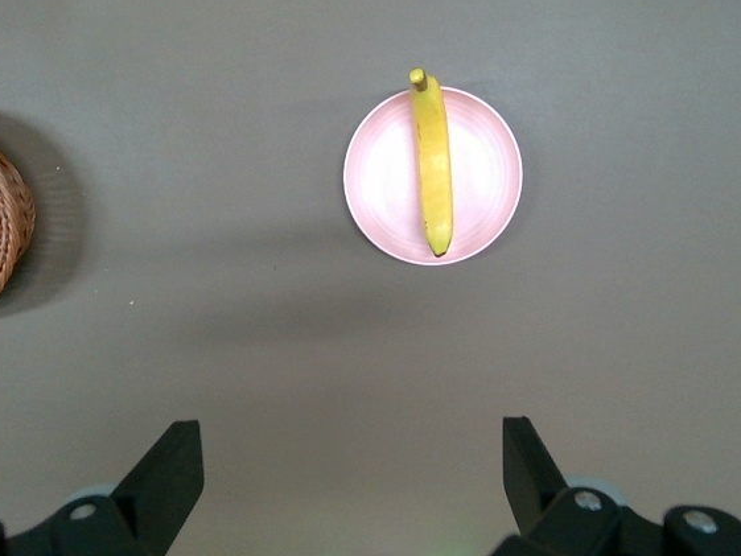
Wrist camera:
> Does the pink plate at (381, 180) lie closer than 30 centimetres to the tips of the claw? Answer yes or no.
No
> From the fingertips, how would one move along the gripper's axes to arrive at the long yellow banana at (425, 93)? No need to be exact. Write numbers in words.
Five centimetres right, sixteen centimetres up, thirty-six centimetres forward
